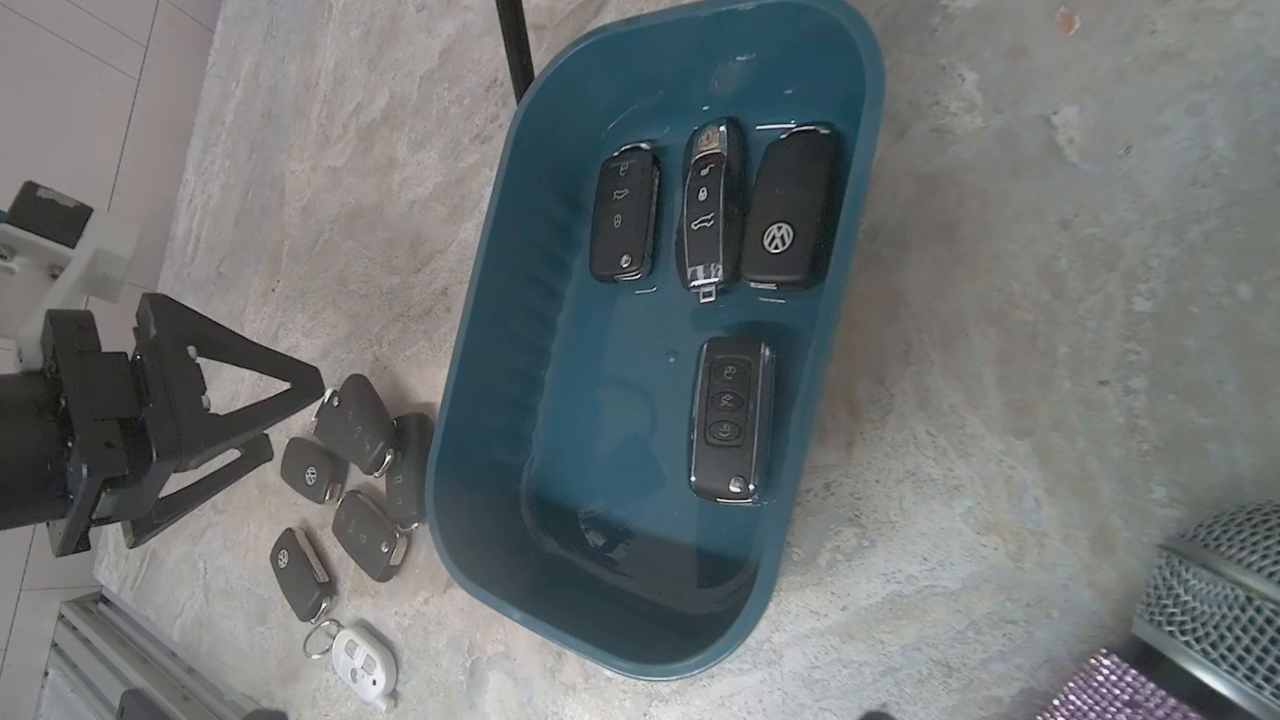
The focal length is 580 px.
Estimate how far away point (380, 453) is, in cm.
36.7
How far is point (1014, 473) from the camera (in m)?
0.21
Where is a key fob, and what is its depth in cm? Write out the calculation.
Pixel: (797, 180)
Edge pixels: (780, 289), (803, 126)
Size in the image = √((803 − 780)² + (289 − 126)²) = 165 px
Physical size ≈ 7.0 cm
Distance from the camera = focal length × physical size ÷ size in the image = 580 × 7.0 ÷ 165 = 24.6 cm
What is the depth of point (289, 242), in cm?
52.5
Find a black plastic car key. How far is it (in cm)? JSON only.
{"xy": [351, 420], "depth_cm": 38.4}
